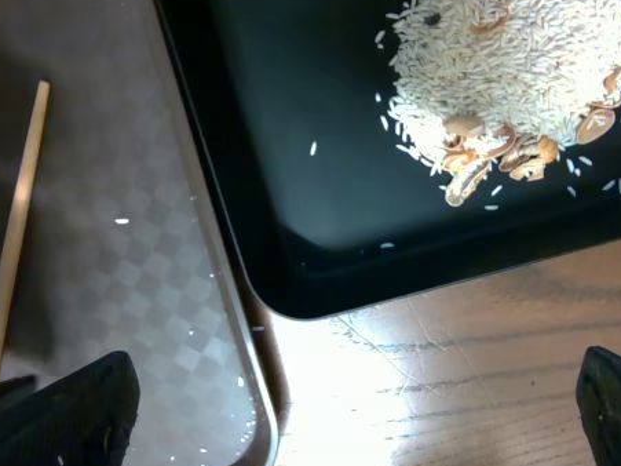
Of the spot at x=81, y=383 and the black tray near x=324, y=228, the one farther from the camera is the black tray near x=324, y=228.
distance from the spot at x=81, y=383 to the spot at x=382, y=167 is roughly 16.7 centimetres
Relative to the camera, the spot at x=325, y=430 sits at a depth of 24.9 centimetres.
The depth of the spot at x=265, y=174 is 22.8 centimetres.
